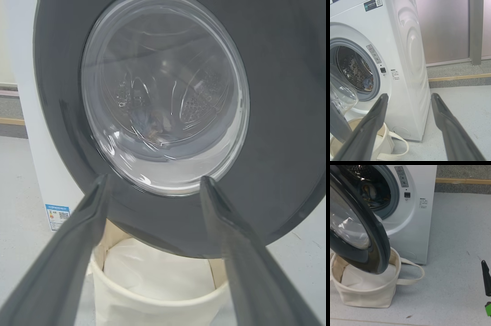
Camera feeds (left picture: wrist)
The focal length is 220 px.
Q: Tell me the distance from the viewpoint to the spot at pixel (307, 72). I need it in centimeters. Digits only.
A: 19.2
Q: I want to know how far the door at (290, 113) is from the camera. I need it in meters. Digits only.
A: 0.215
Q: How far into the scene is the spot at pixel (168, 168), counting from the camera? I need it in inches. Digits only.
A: 19.8
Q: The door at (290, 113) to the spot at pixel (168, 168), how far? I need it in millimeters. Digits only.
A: 315
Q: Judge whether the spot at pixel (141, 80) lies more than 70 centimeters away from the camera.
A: No.
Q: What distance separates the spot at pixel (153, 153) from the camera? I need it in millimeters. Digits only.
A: 507
